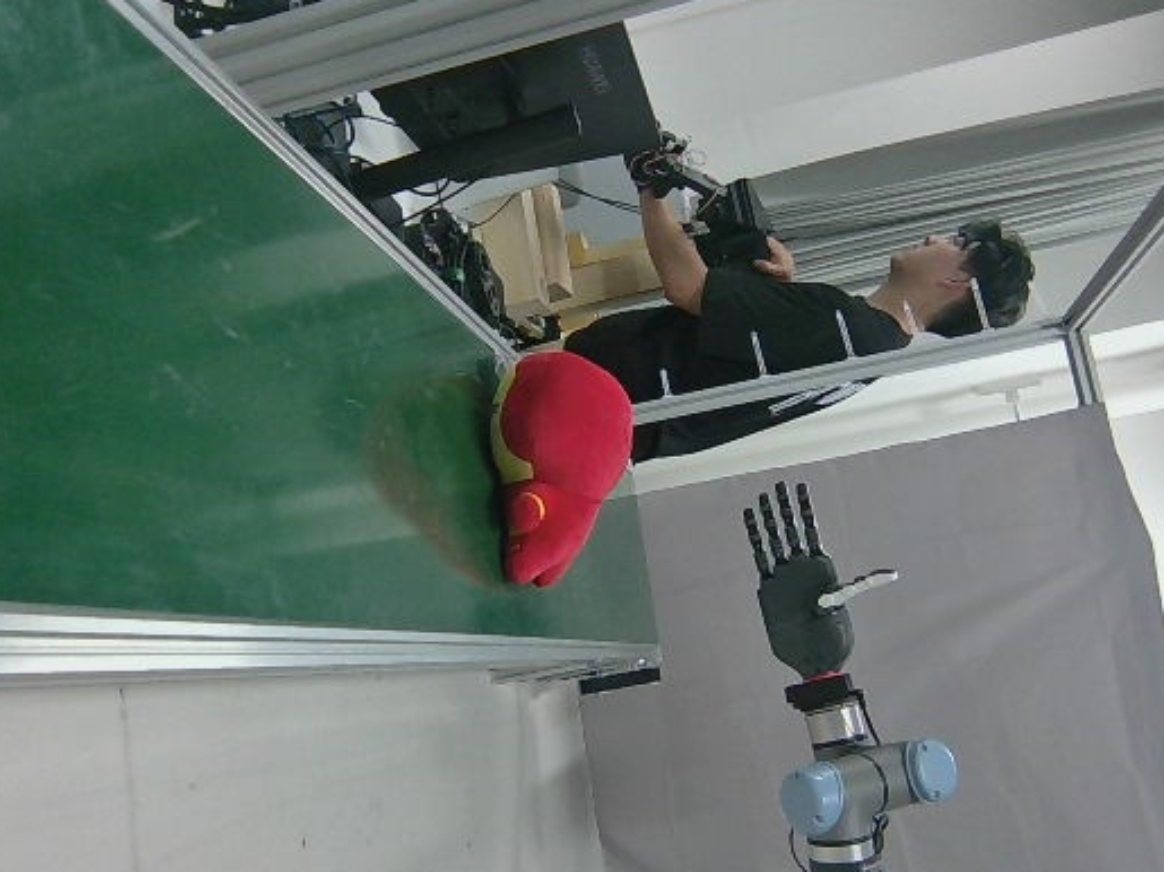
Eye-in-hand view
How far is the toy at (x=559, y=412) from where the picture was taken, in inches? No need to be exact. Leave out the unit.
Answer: 33
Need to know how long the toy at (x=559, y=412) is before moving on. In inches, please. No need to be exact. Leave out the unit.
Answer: 7
